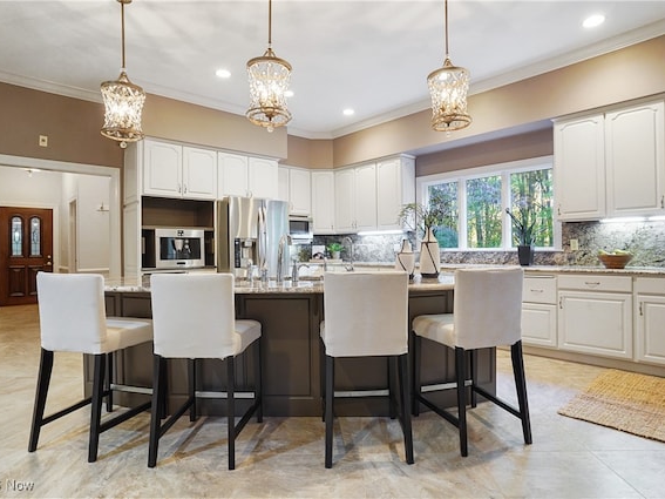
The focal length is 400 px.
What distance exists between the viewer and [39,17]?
11.0 ft

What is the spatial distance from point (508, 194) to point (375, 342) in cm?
370

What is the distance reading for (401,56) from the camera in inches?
159

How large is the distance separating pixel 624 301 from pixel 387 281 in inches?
105

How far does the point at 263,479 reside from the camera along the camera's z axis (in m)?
1.99

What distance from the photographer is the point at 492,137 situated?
4.90 metres

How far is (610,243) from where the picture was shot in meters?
4.02

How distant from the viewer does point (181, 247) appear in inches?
203

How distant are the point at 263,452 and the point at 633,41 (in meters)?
4.46

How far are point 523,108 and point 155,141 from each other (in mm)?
4233

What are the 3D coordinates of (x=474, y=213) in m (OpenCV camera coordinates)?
(1.92, -0.49, 5.41)

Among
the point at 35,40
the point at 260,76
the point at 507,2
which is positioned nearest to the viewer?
the point at 260,76

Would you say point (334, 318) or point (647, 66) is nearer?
point (334, 318)

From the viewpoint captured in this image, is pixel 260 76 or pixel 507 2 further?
pixel 507 2

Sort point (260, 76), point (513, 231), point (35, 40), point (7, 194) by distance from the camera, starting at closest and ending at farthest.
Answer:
1. point (260, 76)
2. point (35, 40)
3. point (513, 231)
4. point (7, 194)

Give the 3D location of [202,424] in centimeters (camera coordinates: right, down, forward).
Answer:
(-83, 112, 262)

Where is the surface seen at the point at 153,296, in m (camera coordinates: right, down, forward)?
(-0.94, 0.25, 2.16)

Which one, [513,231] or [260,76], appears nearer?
[260,76]

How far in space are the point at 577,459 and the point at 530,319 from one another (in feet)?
7.08

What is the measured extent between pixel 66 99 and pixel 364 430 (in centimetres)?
489

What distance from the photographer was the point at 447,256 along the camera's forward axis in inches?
222

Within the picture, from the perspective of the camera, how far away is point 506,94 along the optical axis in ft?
14.6

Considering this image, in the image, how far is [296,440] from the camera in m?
2.36
